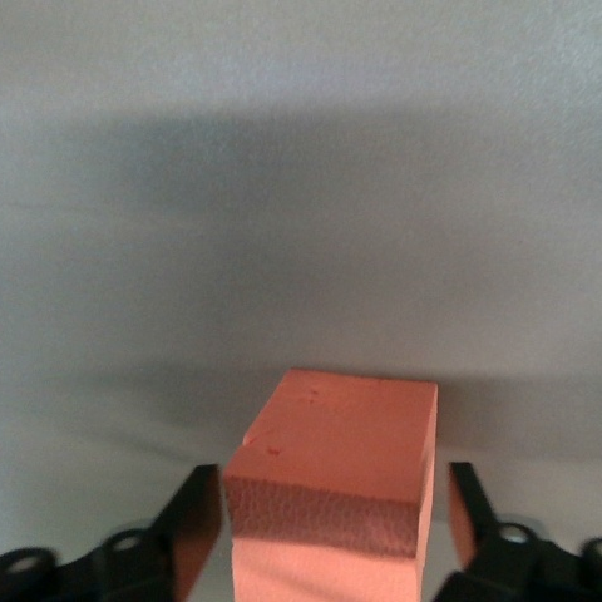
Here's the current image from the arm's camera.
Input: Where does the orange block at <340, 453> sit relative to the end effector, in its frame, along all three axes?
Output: Right: 0.1in, then up: 0.7in, then back: 0.8in.
